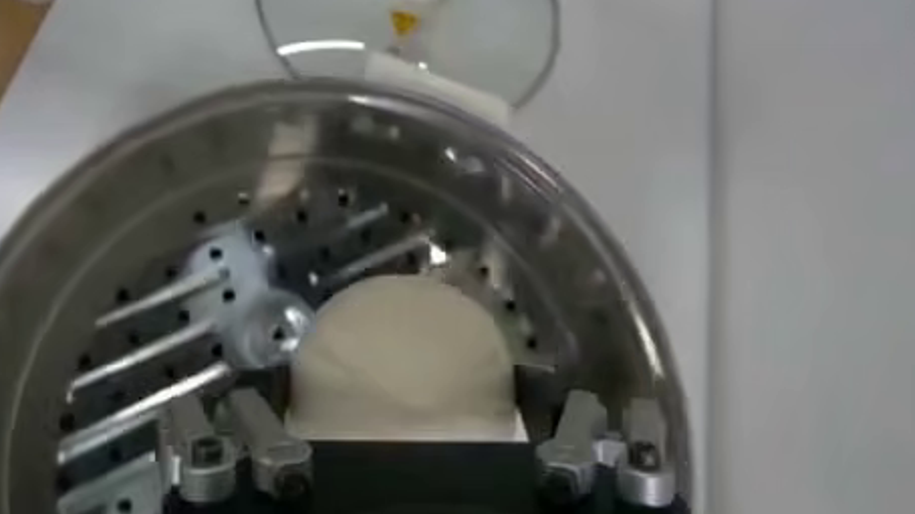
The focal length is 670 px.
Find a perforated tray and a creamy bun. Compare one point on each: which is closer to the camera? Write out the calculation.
Perforated tray: pixel (154, 353), depth ≈ 31.9 cm
Creamy bun: pixel (400, 359), depth ≈ 23.2 cm
Comparison: 23.2 < 31.9
Closer: creamy bun
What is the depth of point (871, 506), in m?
0.37
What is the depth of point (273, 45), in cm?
57.8
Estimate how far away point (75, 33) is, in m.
0.56
